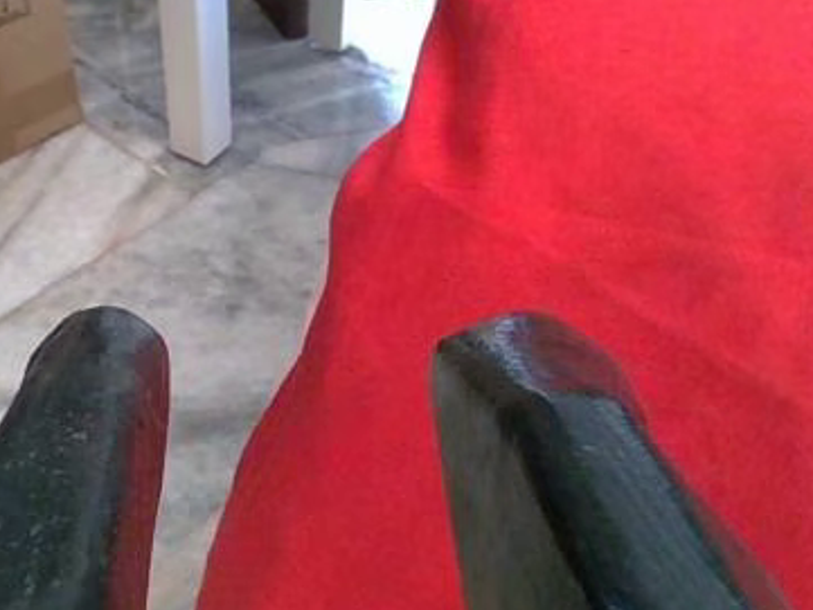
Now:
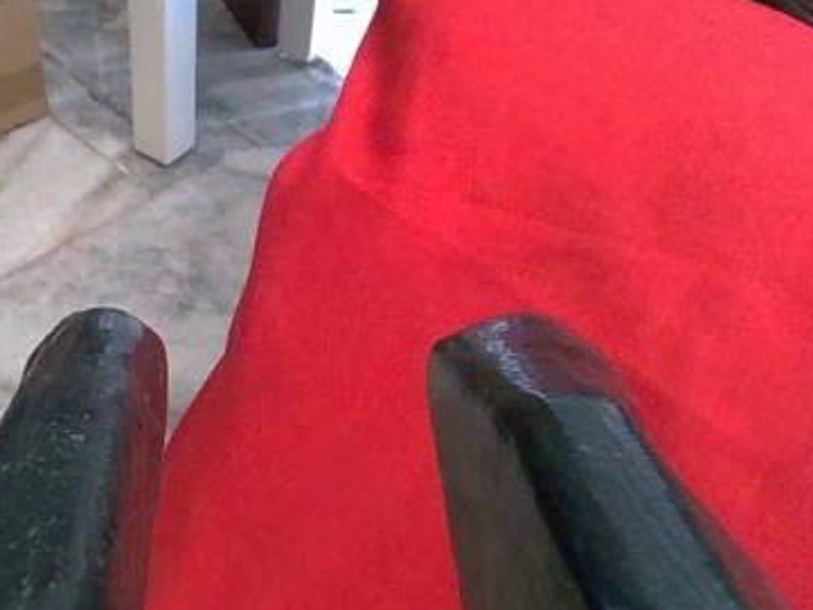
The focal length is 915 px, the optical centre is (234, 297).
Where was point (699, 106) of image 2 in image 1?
[806, 98]
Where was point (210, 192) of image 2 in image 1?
[251, 190]
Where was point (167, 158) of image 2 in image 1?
[205, 158]
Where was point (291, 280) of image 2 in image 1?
[373, 295]
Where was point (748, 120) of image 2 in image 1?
out of view
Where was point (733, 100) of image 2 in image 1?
out of view
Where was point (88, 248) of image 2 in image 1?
[133, 254]
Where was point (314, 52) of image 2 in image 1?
[346, 41]
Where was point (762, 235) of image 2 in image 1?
out of view
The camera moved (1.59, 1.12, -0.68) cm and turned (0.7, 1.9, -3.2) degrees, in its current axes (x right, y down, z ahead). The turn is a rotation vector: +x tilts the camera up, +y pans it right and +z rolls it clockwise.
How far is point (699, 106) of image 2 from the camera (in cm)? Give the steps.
Same point in image 1: (806, 98)
Lens distortion: small
Corrected for the turn = (806, 98) rotated by (-0.7, -1.9, 3.2) degrees = (773, 144)
Shift in x = 773 − 699 = 74 px
Pixels from centre = 773 − 234 = 539 px
Depth = (focal length × move right − pixels from centre × move ahead) ÷ shift = (915 × 1.59 − 539 × (-0.68)) ÷ 74 = (1454.85 − (-366.52)) ÷ 74 = 1821.37 ÷ 74 = 24.6 cm
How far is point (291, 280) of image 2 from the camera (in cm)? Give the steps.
Same point in image 1: (373, 295)
Lens distortion: small
Corrected for the turn = (373, 295) rotated by (-0.7, -1.9, 3.2) degrees = (342, 313)
Shift in x = 342 − 291 = 51 px
Pixels from centre = 342 − 234 = 108 px
Depth = (focal length × move right − pixels from centre × move ahead) ÷ shift = (915 × 1.59 − 108 × (-0.68)) ÷ 51 = (1454.85 − (-73.44)) ÷ 51 = 1528.29 ÷ 51 = 30.0 cm
